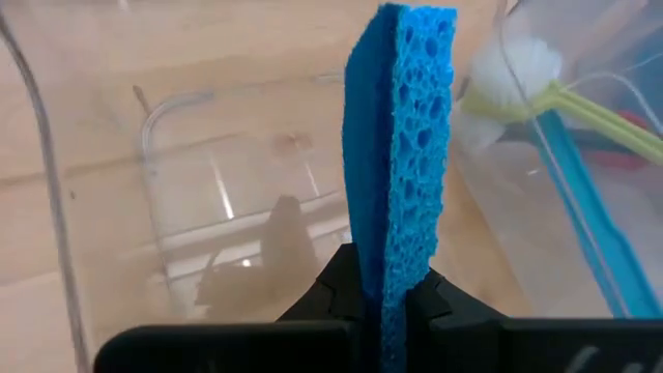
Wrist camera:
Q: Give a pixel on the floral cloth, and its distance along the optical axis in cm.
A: This image doesn't seem to have a floral cloth in it.
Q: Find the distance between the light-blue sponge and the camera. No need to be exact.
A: 7 cm
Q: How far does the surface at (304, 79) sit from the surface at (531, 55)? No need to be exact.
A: 13 cm
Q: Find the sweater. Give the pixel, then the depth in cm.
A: I can't tell, because I don't see any sweater.
